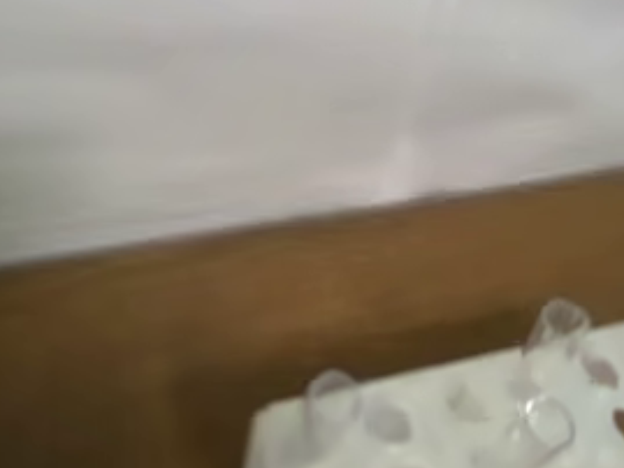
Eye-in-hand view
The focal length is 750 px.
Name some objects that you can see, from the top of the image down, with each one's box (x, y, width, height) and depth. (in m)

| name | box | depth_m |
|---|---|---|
| clear plastic tube | [510, 299, 82, 102] | 0.277 |
| clear plastic tube | [304, 371, 58, 88] | 0.261 |

